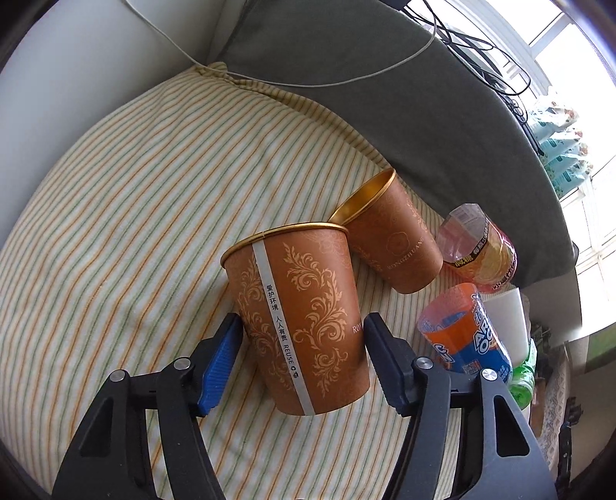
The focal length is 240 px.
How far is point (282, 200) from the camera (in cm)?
18.8
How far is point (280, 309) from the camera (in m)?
0.092
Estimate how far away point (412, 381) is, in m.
0.066
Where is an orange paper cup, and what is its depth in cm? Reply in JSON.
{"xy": [292, 280], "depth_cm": 9.2}
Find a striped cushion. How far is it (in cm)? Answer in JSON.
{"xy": [112, 275], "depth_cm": 10.9}
